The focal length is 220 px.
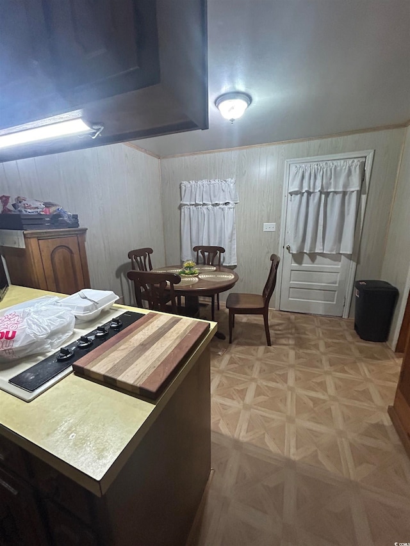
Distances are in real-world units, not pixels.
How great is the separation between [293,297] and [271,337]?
86cm

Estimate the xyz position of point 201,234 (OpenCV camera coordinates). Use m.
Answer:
(-0.05, -0.60, 3.39)

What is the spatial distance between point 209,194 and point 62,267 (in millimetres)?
2275

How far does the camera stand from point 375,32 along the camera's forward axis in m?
1.19

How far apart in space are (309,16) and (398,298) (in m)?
2.41

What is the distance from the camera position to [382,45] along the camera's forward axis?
1.26 meters

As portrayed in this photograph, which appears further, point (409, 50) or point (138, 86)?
point (409, 50)

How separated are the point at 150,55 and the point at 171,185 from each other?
310 cm

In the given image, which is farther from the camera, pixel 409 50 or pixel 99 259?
pixel 99 259

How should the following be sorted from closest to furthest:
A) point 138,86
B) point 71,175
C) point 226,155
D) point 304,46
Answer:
point 138,86 → point 304,46 → point 71,175 → point 226,155

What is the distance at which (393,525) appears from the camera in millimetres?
1010

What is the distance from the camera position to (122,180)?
274cm

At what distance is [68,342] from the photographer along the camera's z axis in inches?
32.4

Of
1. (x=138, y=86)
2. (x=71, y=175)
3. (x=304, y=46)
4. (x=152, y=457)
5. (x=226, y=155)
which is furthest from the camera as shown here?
(x=226, y=155)

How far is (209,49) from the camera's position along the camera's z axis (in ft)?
4.18

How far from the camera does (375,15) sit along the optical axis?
108 cm

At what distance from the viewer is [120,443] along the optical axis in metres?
0.45

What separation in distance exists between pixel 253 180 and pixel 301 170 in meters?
0.61

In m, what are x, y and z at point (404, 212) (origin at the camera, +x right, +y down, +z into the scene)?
(2.05, -0.62, 2.24)

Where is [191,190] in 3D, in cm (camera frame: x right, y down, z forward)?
(-21, -125, 329)

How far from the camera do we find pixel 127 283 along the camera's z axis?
9.68 feet

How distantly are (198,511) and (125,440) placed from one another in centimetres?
102

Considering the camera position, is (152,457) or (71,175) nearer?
(152,457)
